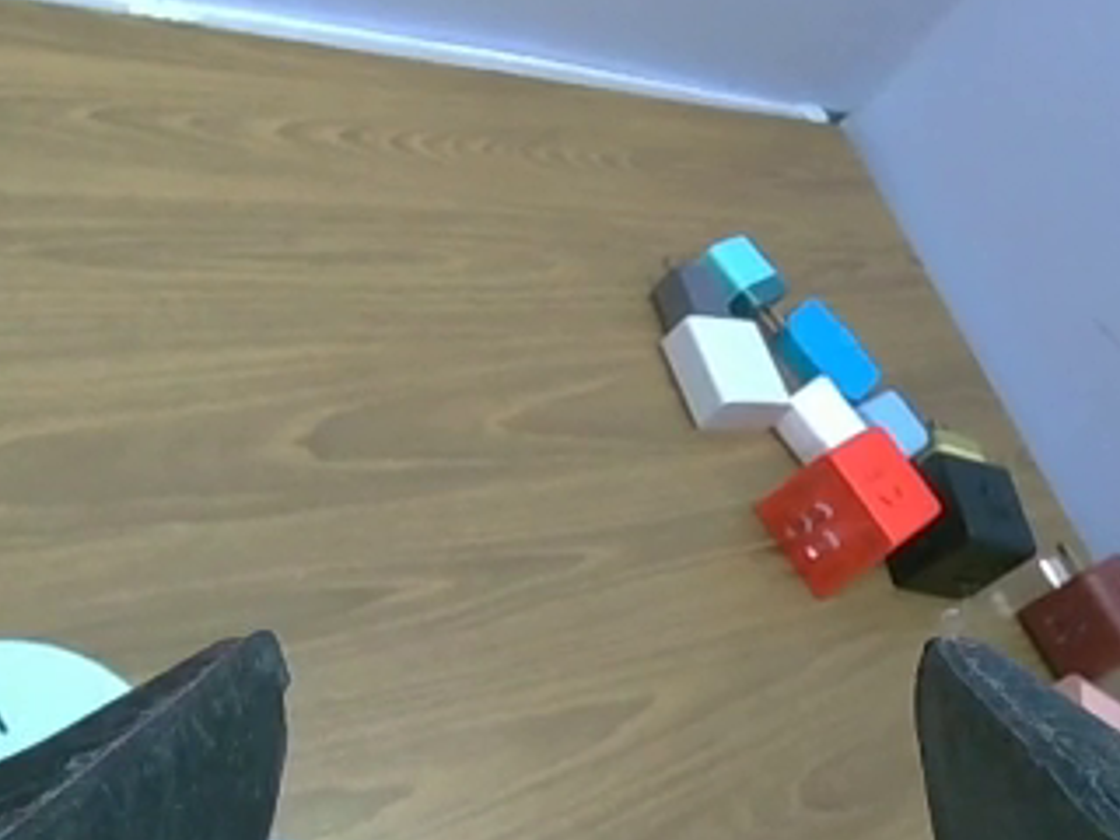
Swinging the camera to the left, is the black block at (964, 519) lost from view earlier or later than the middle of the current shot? earlier
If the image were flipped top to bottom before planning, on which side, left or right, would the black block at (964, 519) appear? right
